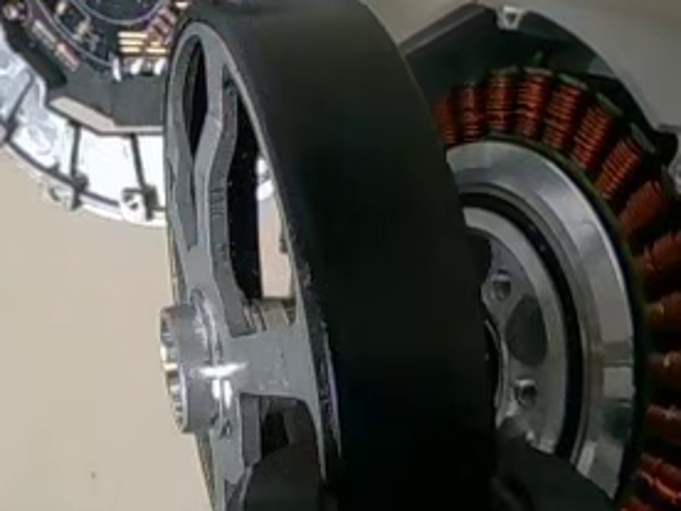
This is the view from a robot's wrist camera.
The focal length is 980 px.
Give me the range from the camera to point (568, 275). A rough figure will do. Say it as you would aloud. One hundred sixteen millimetres
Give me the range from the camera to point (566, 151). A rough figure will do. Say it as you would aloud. One hundred seventeen millimetres
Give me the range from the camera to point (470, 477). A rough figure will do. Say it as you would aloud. Seventy-nine millimetres
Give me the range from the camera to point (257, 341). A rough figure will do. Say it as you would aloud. One hundred twenty-five millimetres
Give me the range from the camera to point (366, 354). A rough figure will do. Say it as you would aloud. Seventy-seven millimetres
